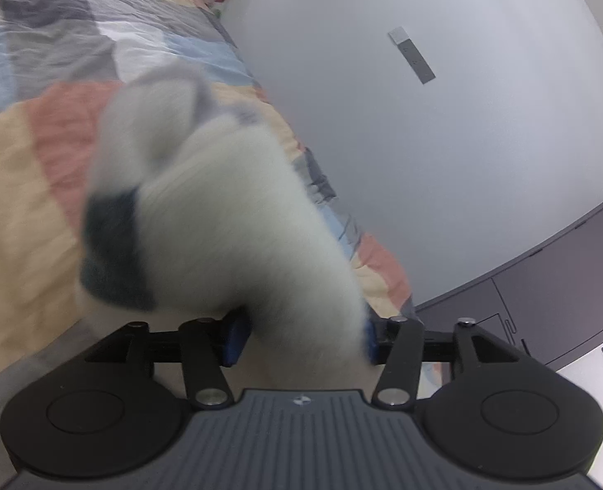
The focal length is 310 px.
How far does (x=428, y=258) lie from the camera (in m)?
1.807

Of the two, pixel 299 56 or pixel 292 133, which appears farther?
pixel 299 56

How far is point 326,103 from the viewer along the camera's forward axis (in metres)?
1.554

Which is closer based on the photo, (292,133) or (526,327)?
(292,133)

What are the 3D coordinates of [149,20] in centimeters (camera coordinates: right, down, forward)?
(-30.8, -44.6, 43.9)

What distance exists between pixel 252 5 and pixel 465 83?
4.189ft

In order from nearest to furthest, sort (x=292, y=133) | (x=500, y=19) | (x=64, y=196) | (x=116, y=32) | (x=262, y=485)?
(x=262, y=485), (x=64, y=196), (x=116, y=32), (x=292, y=133), (x=500, y=19)

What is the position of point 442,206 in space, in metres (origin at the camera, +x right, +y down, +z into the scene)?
(0.814, -0.218, 1.653)

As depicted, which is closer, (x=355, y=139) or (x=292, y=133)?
(x=292, y=133)

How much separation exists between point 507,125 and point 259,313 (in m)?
1.843

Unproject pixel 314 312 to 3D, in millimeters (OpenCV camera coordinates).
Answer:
(4, 23, 104)

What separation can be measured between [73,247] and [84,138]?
0.450 feet

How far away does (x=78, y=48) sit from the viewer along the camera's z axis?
26.4 cm

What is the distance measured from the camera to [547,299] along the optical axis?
1247mm

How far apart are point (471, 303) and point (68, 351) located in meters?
1.945

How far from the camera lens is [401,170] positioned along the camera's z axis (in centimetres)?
162.2

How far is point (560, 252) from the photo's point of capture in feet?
4.611

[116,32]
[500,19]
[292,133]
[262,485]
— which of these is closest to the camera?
[262,485]

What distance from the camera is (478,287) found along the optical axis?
1734 millimetres

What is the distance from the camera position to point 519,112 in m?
1.302

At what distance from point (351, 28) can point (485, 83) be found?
79.5 cm

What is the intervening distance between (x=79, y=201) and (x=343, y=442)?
0.974 ft

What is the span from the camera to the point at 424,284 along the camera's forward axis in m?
1.893
